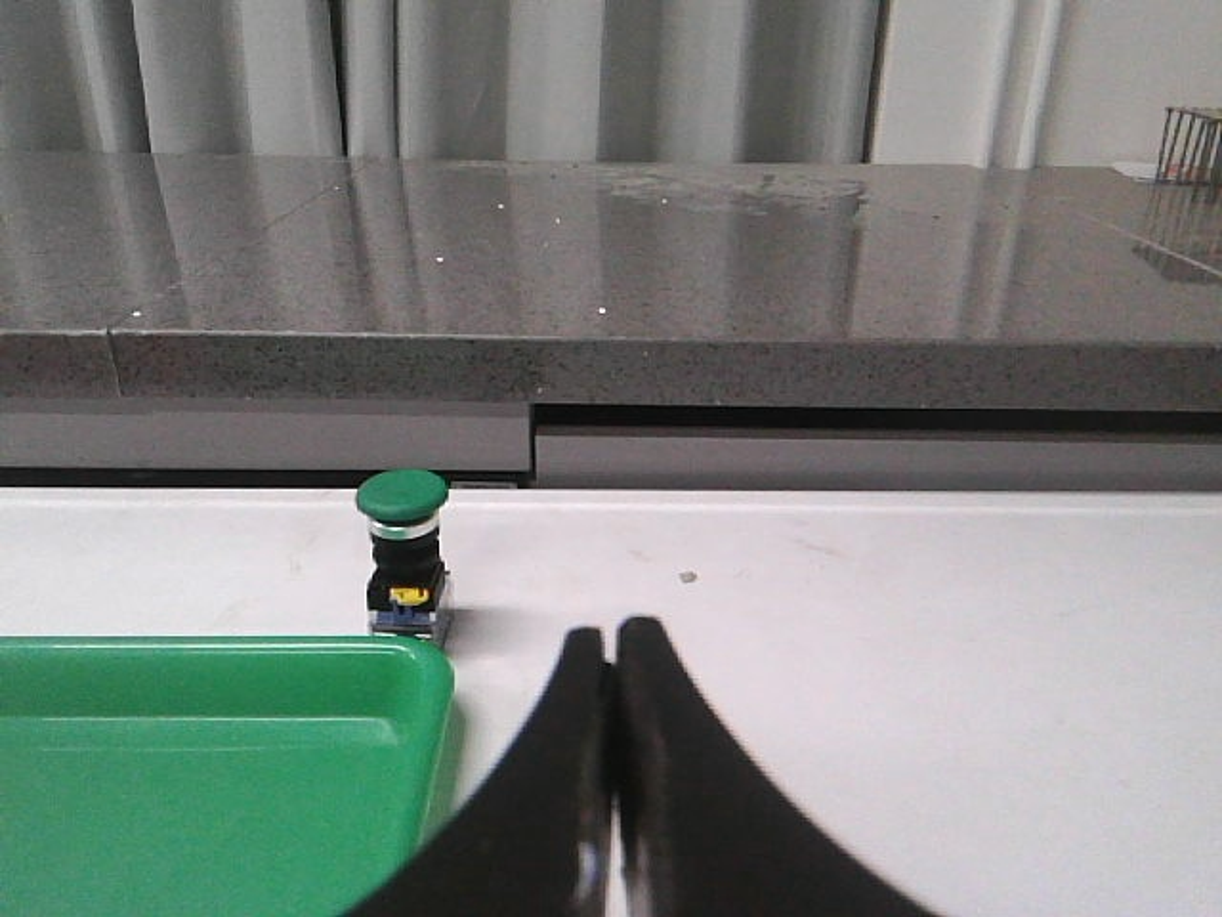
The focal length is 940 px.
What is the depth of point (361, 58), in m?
1.033
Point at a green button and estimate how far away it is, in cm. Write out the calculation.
Location: (392, 497)
Opposite edges: (358, 496), (445, 496)
Size in pixels = 445 - 358 = 87 px
Actual size ≈ 3.6 cm
Depth = focal length × actual size / size in pixels = 940 × 3.6 / 87 = 38.9 cm
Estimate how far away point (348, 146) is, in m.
1.081
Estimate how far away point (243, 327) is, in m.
0.523
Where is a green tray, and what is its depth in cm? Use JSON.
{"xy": [188, 774], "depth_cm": 35.7}
